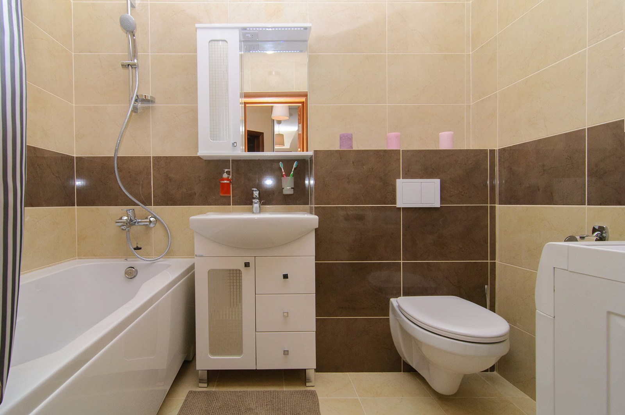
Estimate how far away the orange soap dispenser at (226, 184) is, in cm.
191.5
